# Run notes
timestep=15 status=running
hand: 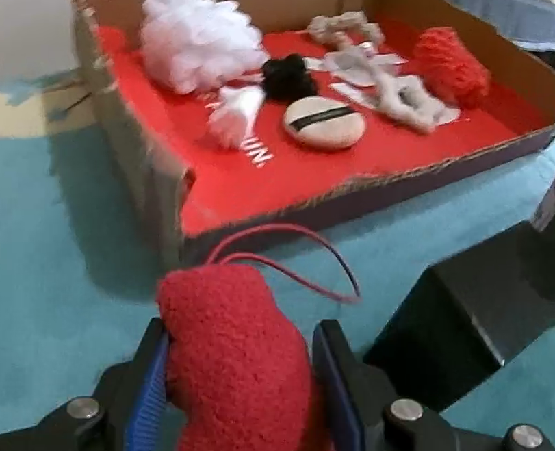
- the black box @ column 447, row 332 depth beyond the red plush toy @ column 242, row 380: 3 cm
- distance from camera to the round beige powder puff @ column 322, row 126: 26 cm
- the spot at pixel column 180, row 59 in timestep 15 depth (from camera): 26 cm
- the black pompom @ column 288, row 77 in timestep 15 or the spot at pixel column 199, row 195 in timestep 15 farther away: the black pompom @ column 288, row 77 in timestep 15
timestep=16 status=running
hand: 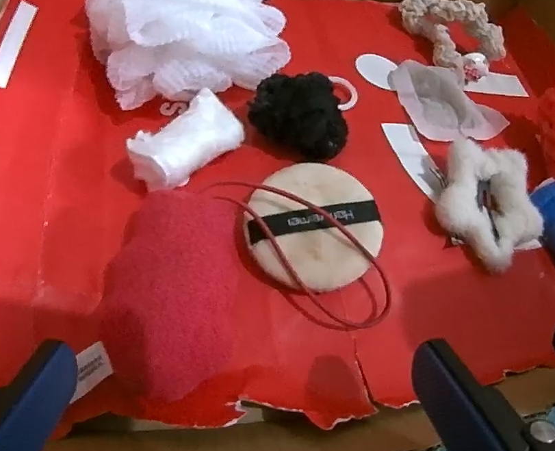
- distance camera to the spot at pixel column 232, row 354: 14 cm
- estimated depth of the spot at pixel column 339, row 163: 19 cm
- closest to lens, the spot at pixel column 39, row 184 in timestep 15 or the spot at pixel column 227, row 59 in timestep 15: the spot at pixel column 39, row 184 in timestep 15
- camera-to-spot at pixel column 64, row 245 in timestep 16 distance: 14 cm
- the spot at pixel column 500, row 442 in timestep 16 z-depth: 7 cm
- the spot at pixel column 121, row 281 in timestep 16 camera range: 13 cm
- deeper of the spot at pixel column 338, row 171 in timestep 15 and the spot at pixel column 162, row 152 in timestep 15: the spot at pixel column 338, row 171 in timestep 15
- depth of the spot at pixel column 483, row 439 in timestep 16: 7 cm
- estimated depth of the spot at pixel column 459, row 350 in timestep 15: 12 cm
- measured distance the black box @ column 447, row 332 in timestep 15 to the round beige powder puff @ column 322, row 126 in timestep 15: 17 cm
